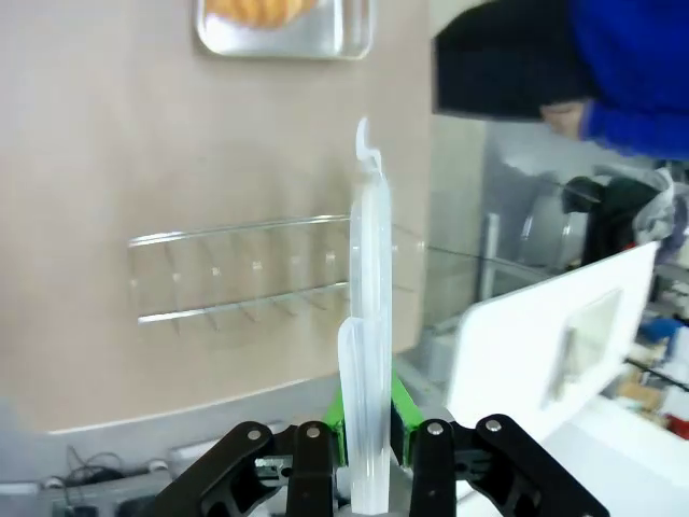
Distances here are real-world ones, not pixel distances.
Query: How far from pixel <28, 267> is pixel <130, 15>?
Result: 0.281 meters
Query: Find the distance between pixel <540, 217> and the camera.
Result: 2.089 meters
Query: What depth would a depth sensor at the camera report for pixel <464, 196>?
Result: 1.748 meters
